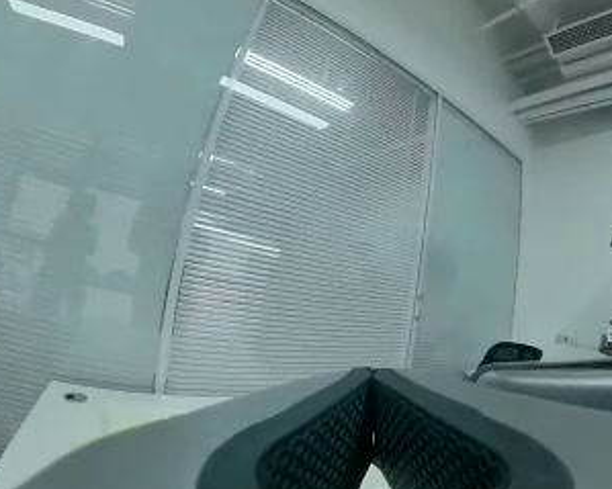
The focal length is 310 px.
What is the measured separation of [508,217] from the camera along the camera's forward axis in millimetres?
1874

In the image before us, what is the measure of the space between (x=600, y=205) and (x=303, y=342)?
7.011 ft

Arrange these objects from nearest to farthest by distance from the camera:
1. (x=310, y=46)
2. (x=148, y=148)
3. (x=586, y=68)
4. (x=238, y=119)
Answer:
(x=148, y=148) < (x=238, y=119) < (x=310, y=46) < (x=586, y=68)

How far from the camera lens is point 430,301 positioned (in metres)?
1.487

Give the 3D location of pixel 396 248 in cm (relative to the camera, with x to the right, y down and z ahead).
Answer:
(41.6, 2.2, 139.2)

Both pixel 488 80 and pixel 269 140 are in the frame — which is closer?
pixel 269 140

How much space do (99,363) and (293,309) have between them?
2.222 feet

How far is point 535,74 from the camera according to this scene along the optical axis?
192.6cm

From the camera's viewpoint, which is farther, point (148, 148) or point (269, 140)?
point (269, 140)

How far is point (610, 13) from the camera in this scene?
3.159 ft

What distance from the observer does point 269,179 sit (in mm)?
1134

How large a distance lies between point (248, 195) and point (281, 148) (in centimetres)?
22.6

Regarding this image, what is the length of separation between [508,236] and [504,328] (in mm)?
655

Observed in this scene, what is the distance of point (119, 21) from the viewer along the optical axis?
2.828 ft

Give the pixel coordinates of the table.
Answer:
(101,424)

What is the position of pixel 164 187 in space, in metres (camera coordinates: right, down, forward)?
(-0.459, -0.178, 0.973)

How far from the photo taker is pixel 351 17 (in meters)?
1.272

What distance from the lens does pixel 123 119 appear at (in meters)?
0.905
